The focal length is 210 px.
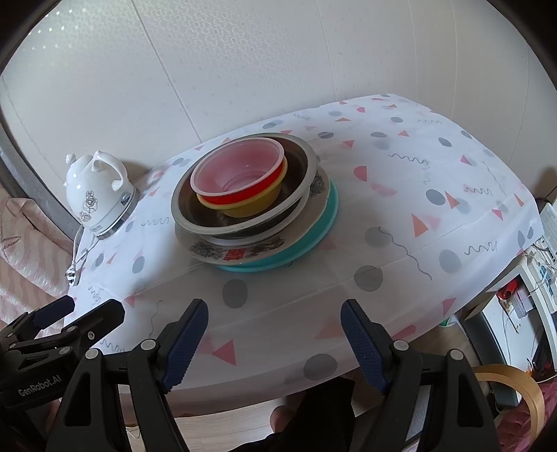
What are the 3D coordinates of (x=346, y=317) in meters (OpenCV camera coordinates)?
(0.039, 0.040, 0.103)

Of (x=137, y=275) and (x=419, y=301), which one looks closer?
(x=419, y=301)

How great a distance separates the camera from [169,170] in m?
0.427

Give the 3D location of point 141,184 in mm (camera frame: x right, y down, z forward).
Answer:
(-315, -136, 431)

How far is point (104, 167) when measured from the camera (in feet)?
1.000

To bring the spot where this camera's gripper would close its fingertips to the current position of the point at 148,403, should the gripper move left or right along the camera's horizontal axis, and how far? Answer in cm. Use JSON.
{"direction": "left", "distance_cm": 3.9}

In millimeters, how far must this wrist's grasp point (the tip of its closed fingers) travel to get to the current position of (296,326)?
70

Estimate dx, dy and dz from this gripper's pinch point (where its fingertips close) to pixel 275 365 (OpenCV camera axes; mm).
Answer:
(1, 72, 37)

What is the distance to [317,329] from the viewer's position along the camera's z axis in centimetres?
17.6

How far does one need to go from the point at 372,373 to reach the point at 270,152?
248mm

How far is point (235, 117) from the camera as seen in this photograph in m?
0.447

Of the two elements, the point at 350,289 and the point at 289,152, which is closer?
the point at 350,289

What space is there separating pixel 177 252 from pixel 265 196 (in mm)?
148

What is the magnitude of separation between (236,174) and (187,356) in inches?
9.72

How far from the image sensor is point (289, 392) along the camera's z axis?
15.7 centimetres

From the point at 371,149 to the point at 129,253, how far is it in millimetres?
437

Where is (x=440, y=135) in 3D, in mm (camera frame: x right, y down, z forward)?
(334, -213, 291)

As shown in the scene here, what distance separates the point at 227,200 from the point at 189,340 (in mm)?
149

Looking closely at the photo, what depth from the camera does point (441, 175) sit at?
23.9cm

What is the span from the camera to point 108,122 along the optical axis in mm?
324

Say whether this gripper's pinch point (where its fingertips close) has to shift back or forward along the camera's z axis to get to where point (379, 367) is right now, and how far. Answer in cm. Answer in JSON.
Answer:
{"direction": "back", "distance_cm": 6.7}

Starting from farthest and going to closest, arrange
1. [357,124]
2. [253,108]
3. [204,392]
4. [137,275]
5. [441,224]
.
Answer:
[253,108] → [357,124] → [137,275] → [441,224] → [204,392]

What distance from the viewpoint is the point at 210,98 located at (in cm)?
39.0

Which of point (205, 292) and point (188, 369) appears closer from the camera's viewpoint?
point (188, 369)

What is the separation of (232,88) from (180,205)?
0.346m

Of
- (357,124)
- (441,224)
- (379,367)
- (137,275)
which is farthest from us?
(357,124)

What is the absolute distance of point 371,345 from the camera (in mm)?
72
